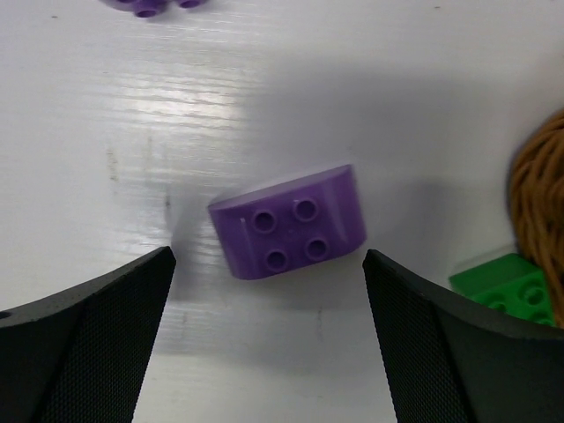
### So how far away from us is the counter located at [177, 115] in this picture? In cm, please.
13.6 centimetres

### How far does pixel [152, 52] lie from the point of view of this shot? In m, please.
0.130 metres

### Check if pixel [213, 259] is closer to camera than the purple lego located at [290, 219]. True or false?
False

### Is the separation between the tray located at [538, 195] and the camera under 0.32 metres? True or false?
True

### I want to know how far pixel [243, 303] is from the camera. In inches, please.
6.2 inches

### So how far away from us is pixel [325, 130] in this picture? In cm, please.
13.9 centimetres

